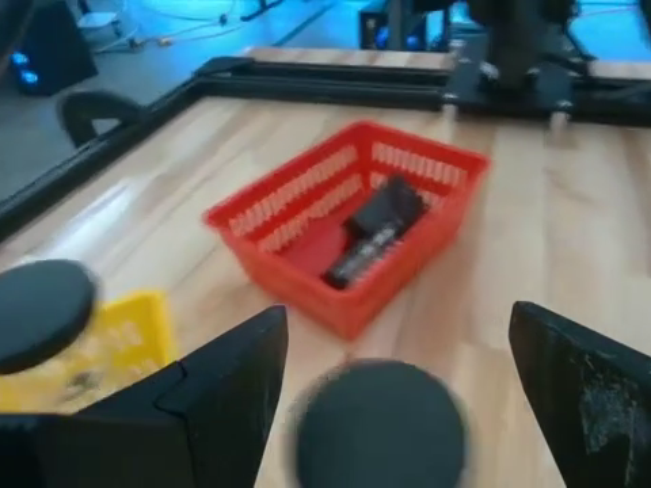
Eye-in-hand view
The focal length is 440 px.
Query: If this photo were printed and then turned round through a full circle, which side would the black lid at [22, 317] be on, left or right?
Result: left
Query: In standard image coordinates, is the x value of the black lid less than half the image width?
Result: yes
